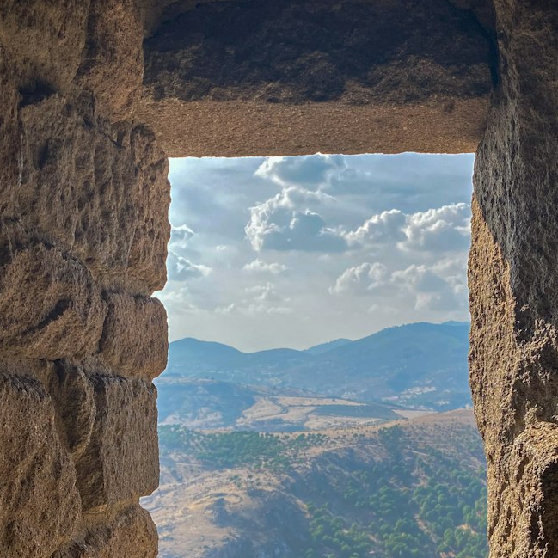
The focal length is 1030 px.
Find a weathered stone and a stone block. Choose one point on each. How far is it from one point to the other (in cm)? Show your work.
Weathered stone: pixel (319, 70), depth ≈ 281.7 cm
Stone block: pixel (96, 192), depth ≈ 272.0 cm
Difference across the image ≈ 68.5 cm
Depth difference = 281.7 − 272.0 = 9.7 cm
Distance = √(difference across the image² + depth difference²) = √(68.5² + 9.7²) = 69.2 cm
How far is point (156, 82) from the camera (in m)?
2.810
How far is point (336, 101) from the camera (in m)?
2.823
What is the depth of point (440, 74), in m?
2.807
